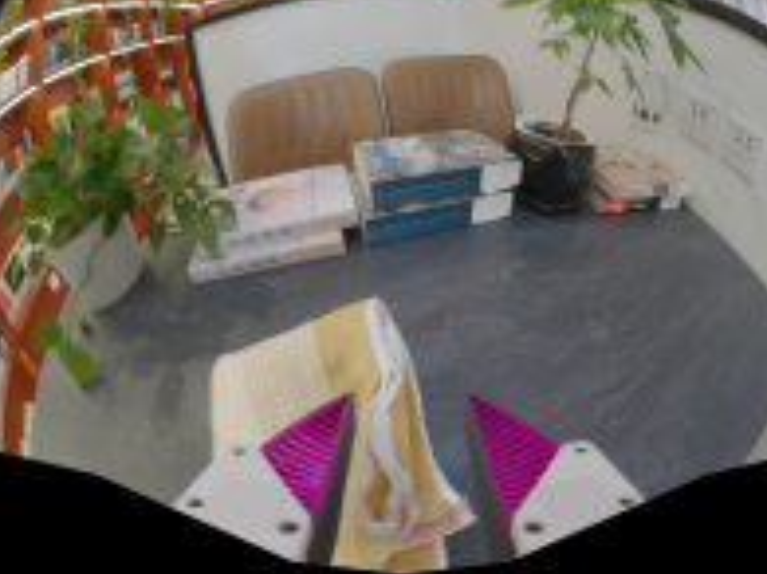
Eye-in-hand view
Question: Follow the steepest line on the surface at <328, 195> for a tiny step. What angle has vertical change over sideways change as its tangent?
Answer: 2°.

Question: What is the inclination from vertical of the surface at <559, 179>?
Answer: 1°.

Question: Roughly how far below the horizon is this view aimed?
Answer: 44°.

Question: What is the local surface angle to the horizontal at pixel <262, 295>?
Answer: 0°.

